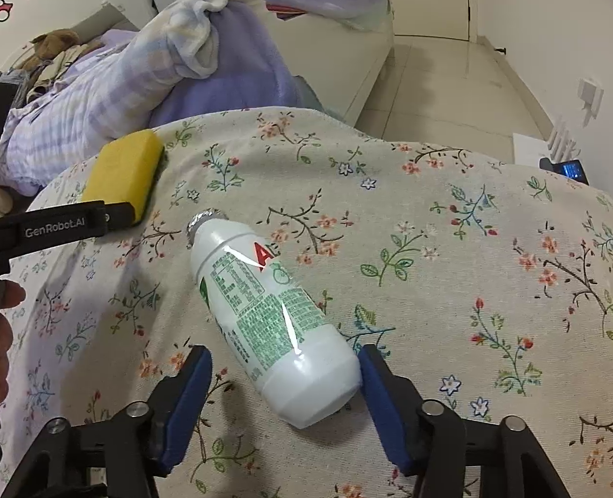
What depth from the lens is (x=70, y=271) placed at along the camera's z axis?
0.19 m

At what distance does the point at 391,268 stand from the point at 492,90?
4.734 ft

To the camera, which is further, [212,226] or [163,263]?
[163,263]

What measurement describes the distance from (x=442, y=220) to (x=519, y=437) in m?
0.13

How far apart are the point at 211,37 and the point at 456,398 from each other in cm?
34.2

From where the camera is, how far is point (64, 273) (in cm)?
19.0

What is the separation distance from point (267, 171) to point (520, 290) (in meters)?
0.17

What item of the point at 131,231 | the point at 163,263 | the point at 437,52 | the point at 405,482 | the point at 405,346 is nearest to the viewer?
the point at 405,482

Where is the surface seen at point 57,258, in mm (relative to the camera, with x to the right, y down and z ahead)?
(-228, 3, 205)

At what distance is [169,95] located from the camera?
0.29 meters

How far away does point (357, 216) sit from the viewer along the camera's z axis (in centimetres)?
17.3

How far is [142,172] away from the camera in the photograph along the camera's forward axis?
0.20 metres

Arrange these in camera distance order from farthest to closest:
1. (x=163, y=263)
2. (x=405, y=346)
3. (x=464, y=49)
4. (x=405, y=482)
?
1. (x=464, y=49)
2. (x=163, y=263)
3. (x=405, y=346)
4. (x=405, y=482)

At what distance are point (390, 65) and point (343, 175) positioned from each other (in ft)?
4.70

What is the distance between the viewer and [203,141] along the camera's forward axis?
23.1 centimetres

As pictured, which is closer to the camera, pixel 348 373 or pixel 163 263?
pixel 348 373

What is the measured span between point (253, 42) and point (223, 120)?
116mm

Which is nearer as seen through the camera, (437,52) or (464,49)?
(437,52)

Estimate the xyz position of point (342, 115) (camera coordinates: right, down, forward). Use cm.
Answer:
(8.9, -32.0, 66.2)

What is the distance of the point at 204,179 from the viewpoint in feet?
0.68

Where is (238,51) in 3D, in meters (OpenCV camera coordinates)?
(-0.067, -0.212, 0.260)

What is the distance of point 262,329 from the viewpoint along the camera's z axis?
104mm

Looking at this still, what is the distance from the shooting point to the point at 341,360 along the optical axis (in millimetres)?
99
